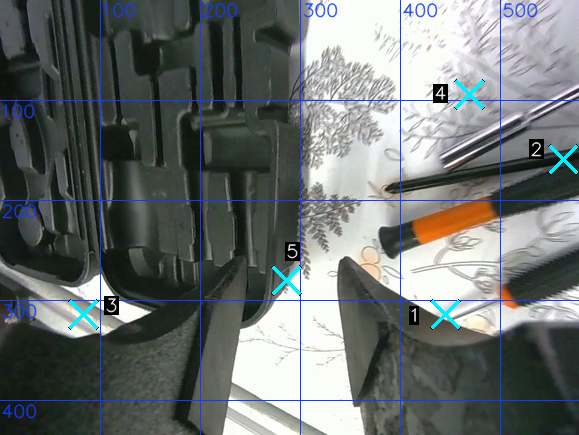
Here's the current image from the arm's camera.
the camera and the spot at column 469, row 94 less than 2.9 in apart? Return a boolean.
false
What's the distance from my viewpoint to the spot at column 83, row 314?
12.6 in
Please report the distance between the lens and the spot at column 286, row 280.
7.6 in
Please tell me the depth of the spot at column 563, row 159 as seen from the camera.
5.2 in
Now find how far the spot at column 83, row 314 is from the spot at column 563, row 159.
14.3 in
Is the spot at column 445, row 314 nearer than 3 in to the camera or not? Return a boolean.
false
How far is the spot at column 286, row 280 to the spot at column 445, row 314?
3.2 in
